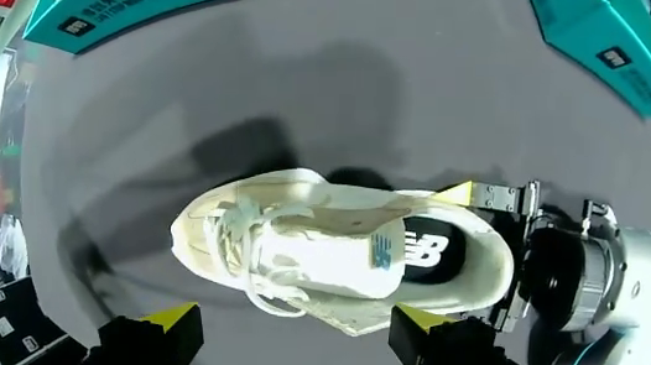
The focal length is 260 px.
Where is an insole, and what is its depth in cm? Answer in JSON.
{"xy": [433, 240], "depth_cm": 20.4}
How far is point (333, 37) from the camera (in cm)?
22.6
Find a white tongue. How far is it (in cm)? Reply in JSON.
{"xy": [345, 265], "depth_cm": 17.0}
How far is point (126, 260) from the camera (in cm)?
30.4
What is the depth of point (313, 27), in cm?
22.7
